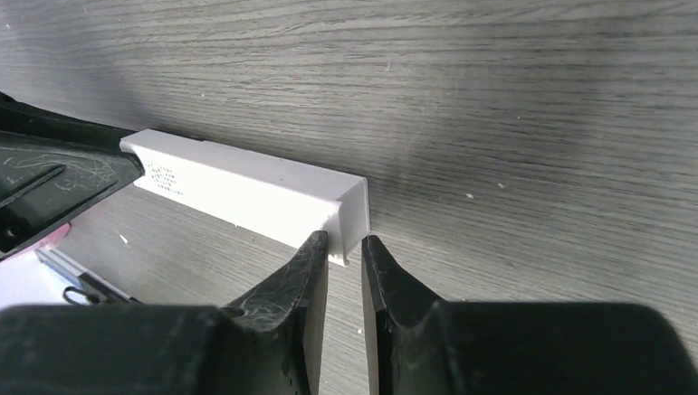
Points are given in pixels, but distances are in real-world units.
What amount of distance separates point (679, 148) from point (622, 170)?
0.013 metres

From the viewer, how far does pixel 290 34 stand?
14.6 centimetres

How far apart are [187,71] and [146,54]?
34mm

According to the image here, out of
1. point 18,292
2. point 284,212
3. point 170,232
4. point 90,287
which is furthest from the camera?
point 18,292

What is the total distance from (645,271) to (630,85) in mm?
55

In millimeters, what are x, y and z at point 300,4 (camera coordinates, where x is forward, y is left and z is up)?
(137, 17, 68)

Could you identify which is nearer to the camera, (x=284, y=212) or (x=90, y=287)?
(x=284, y=212)

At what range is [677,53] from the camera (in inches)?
3.40

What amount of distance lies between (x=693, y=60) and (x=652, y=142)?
2.0 cm

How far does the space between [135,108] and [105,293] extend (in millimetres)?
340

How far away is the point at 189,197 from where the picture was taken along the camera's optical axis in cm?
19.6

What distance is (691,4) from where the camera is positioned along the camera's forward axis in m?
0.082

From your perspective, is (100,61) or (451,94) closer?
(451,94)

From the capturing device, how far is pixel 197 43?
0.178 m

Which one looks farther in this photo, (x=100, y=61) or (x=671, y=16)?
(x=100, y=61)

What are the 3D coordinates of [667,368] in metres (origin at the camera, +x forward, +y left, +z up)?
(0.031, -0.026, -0.014)

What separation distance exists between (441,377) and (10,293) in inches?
33.30

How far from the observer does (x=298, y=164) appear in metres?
0.172

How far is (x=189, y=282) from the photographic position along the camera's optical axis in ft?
1.054

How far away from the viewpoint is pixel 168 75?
20.3 centimetres

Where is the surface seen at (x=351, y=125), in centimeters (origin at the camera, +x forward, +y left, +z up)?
(14.9, -0.1, 2.8)

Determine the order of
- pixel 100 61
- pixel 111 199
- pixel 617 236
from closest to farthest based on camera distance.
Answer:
pixel 617 236, pixel 100 61, pixel 111 199

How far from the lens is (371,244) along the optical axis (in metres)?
0.128
